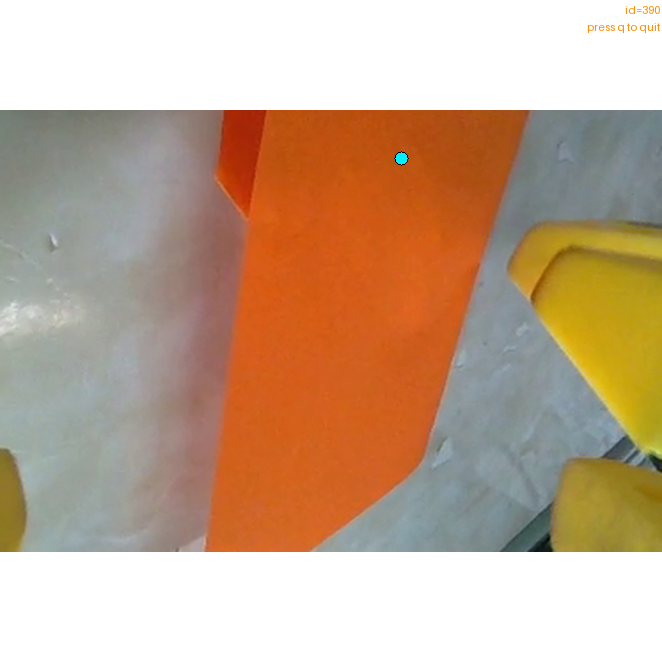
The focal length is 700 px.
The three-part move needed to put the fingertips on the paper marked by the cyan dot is 0.9 inches right, 0.8 inches up and 2.8 inches forward.
